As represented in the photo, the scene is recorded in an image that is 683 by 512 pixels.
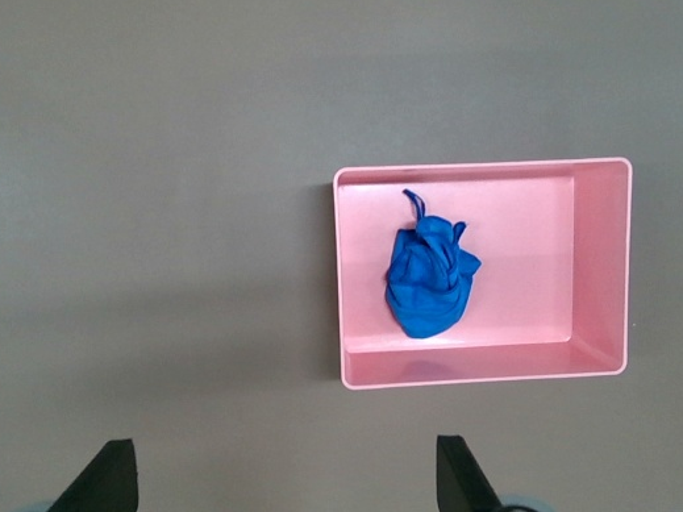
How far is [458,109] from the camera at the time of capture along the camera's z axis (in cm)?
62.9

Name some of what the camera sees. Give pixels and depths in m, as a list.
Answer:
- blue trash (429, 283): 0.621 m
- pink bin (357, 279): 0.645 m

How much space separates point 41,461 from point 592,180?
30.68 inches

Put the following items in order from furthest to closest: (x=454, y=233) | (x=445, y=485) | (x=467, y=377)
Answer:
(x=454, y=233) > (x=467, y=377) > (x=445, y=485)

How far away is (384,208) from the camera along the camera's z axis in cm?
63.7

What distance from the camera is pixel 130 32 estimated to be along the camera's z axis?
59.4 cm

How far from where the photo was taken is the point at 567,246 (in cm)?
65.5

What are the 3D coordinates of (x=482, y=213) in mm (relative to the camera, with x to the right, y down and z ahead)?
(175, -52, 644)

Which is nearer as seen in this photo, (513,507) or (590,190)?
(513,507)

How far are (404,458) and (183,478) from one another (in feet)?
0.967

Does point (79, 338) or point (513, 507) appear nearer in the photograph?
point (513, 507)

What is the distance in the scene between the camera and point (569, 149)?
0.643 m

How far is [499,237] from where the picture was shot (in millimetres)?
649

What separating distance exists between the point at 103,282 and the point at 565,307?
58.9 cm

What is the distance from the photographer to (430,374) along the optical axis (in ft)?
1.930

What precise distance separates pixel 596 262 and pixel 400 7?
38.3 cm

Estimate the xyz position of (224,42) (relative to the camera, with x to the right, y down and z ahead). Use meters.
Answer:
(-0.140, -0.254, 0.603)

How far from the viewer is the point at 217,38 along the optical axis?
0.601 meters
